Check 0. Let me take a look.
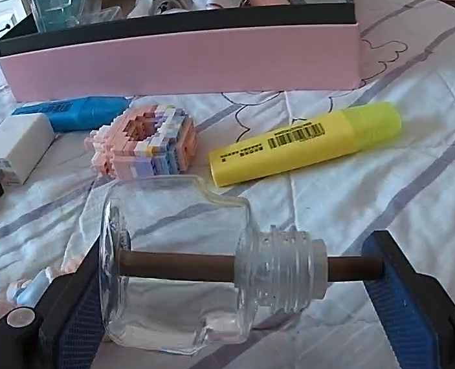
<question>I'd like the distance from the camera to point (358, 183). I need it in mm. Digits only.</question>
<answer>186</answer>
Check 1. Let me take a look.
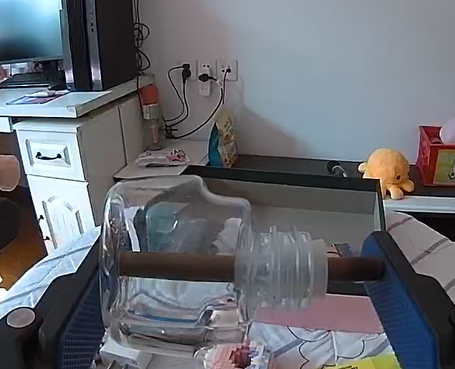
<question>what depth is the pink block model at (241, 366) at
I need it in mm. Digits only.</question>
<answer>309</answer>
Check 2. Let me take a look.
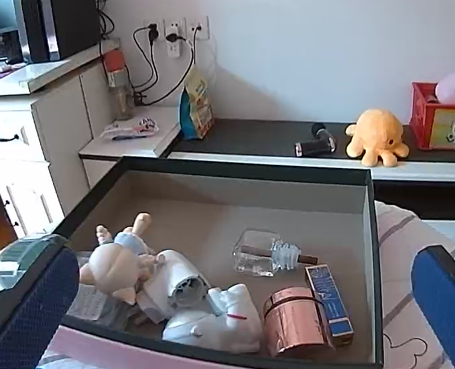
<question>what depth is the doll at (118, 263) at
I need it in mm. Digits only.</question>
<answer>288</answer>
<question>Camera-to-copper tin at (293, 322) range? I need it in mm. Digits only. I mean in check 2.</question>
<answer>258</answer>
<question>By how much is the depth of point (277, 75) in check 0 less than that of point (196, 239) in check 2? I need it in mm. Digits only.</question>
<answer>156</answer>
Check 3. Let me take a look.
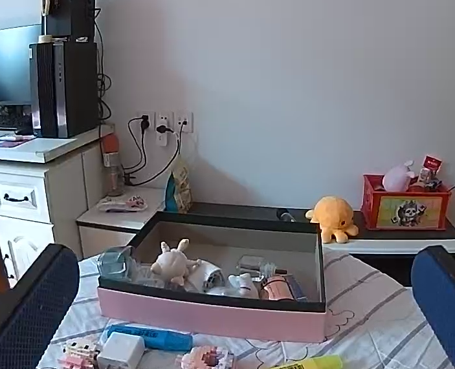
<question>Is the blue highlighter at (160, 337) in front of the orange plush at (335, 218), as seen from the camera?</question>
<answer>yes</answer>
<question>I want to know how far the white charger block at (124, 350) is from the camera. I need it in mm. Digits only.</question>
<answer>404</answer>
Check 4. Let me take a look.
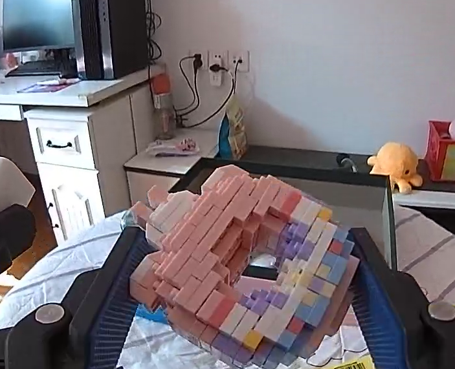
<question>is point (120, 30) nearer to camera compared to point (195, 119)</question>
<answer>yes</answer>
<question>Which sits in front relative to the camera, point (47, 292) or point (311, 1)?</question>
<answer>point (47, 292)</answer>
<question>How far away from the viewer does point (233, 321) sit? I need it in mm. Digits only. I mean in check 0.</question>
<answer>97</answer>
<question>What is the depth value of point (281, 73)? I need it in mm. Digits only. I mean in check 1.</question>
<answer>1499</answer>
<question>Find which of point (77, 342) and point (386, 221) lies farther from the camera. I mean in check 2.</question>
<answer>point (386, 221)</answer>
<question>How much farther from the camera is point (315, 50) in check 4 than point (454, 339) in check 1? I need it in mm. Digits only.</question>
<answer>1372</answer>
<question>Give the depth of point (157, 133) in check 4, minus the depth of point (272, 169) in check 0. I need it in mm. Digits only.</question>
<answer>1434</answer>
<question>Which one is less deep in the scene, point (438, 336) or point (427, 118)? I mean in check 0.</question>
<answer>point (438, 336)</answer>
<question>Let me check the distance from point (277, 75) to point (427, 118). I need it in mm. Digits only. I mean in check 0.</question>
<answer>100</answer>
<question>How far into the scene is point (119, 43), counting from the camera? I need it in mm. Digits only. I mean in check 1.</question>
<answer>1426</answer>
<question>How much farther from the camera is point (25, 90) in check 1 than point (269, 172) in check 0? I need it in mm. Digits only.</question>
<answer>1321</answer>
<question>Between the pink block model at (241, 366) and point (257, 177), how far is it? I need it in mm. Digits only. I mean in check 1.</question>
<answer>316</answer>
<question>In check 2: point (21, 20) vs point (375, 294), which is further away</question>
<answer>point (21, 20)</answer>
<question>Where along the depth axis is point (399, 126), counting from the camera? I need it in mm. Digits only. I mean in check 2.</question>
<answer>1107</answer>
